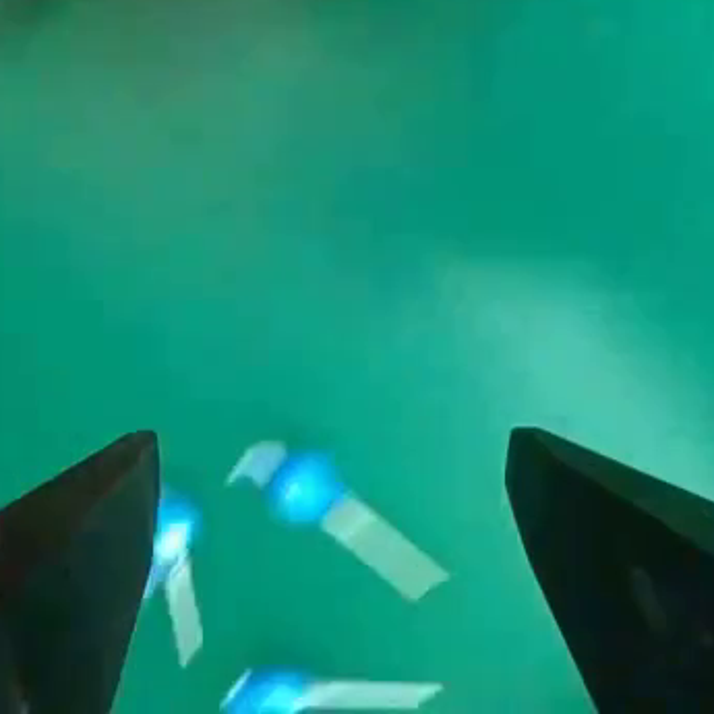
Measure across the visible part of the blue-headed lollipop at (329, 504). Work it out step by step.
Actual size ≈ 9.9 cm
Edges: (249, 449), (441, 582)
Size in pixels = √((441 − 249)² + (582 − 449)²) = 234 px
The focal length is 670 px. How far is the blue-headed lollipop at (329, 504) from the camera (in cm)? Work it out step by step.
Distance = focal length × actual size / size in pixels = 670 × 9.9 / 234 = 28.3 cm
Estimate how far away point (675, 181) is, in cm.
22.9
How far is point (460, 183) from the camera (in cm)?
24.4
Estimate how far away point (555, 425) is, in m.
0.258
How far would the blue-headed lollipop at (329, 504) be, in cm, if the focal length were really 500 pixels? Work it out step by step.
Distance = focal length × actual size / size in pixels = 500 × 9.9 / 234 = 21.2 cm
